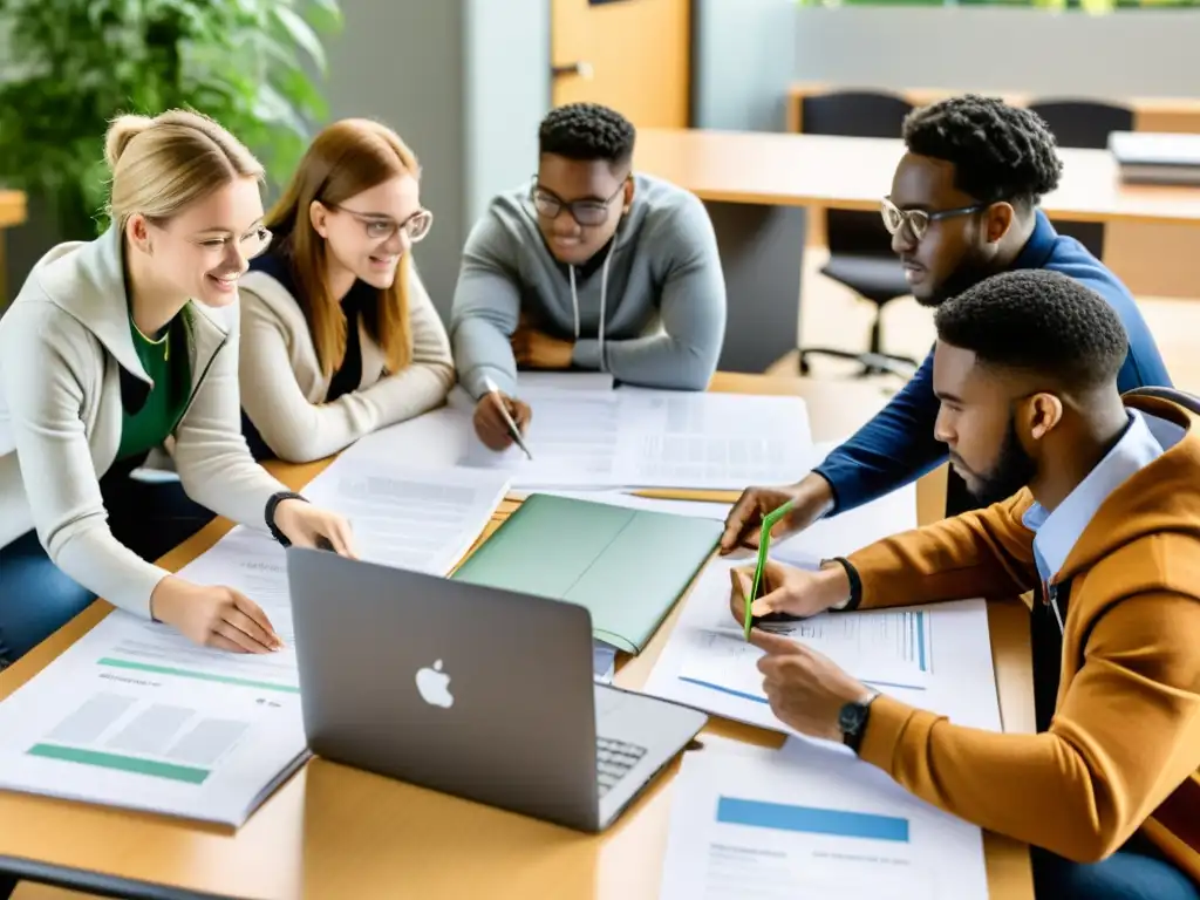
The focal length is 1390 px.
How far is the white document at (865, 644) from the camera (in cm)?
138.6
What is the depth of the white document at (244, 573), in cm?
143.9
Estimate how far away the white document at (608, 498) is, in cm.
177.1
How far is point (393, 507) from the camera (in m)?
1.732
